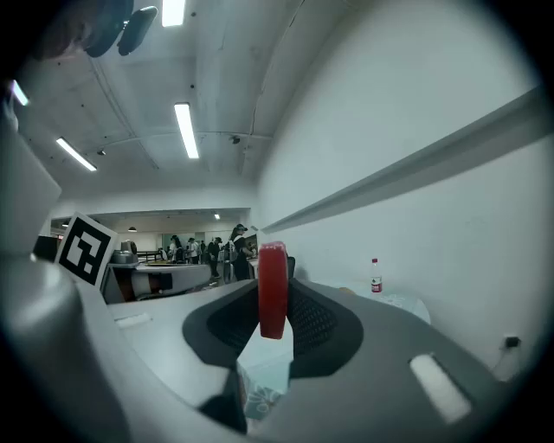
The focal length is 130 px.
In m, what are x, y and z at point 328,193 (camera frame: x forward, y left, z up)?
(1.085, -0.442, 0.222)

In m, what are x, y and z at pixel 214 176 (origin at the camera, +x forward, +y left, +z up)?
(3.322, 1.755, 1.161)

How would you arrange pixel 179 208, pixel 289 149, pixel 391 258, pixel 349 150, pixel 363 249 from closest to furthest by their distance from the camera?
pixel 391 258 < pixel 349 150 < pixel 363 249 < pixel 289 149 < pixel 179 208

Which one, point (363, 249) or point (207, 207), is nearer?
point (363, 249)

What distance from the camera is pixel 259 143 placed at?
95.07 inches

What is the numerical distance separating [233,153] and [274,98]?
166.5cm

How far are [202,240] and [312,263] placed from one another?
4.902 meters

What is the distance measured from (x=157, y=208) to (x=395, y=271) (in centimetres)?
450.0

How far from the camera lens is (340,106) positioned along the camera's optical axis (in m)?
0.818

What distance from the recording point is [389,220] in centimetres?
74.2

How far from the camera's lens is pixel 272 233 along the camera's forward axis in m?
2.974

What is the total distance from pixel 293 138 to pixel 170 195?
10.979ft

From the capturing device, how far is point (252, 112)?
5.833ft

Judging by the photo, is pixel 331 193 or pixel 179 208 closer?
pixel 331 193

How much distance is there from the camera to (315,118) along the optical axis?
3.679 feet

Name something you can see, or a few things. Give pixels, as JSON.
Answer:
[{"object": "meat", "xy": [273, 286]}]

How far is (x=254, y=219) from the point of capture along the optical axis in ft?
11.525

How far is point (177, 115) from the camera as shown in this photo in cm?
122.9
